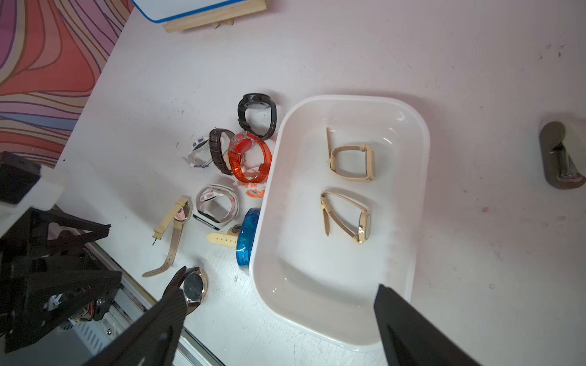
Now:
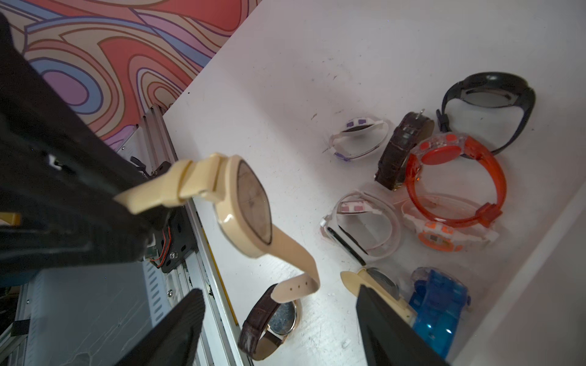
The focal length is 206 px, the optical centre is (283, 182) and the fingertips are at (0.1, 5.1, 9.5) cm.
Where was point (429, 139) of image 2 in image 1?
[231, 140]
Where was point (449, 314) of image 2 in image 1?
[252, 227]
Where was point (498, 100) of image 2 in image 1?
[261, 106]
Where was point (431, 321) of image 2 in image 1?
[245, 235]
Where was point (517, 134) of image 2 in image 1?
[274, 121]
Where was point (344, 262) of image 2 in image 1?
[208, 232]
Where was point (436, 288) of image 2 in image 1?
[247, 217]
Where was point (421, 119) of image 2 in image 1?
[218, 132]
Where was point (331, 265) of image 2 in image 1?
[202, 235]
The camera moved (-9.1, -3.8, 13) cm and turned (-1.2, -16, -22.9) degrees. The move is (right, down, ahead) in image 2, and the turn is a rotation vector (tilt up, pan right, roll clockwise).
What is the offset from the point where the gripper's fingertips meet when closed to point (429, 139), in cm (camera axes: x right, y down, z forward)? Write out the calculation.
In image 1: (231, 140)
Lens distortion: small
With the camera's turn undone = (231, 140) rotated by (1.2, 16, 22.9) degrees = (309, 131)
Parallax in x = 309 - 429 = -120 px
Pixels from centre = 309 - 283 = 26 px
Depth = (focal length * move right - pixels from centre * move ahead) / parallax = (206 * (-9.1) - 26 * 13) / (-120) = (-1874.6 - 338) / (-120) = -2212.6 / (-120) = 18.4 cm
Right of the camera ≈ 13.1 cm
Down from the camera ≈ -3.6 cm
From the fingertips = (right, down, depth) - fingertips = (13.1, -3.6, 18.4) - (0.1, 5.1, 9.5) = (13.0, -8.7, 8.9) cm
Would the fingertips close on that exact spot? no
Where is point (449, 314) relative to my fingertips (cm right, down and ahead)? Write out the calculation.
In image 1: (252, 227)
Lens distortion: small
With the camera's turn undone = (252, 227) rotated by (1.2, 16, 22.9) degrees = (294, 218)
Parallax in x = 294 - 449 = -155 px
Pixels from centre = 294 - 283 = 11 px
Depth = (focal length * move right - pixels from centre * move ahead) / parallax = (206 * (-9.1) - 11 * 13) / (-155) = (-1874.6 - 143) / (-155) = -2017.6 / (-155) = 13.0 cm
Right of the camera ≈ 10.5 cm
Down from the camera ≈ 7.8 cm
From the fingertips = (right, down, depth) - fingertips = (10.5, 7.8, 13.0) - (0.1, 5.1, 9.5) = (10.4, 2.7, 3.5) cm
Would the fingertips close on that exact spot? no
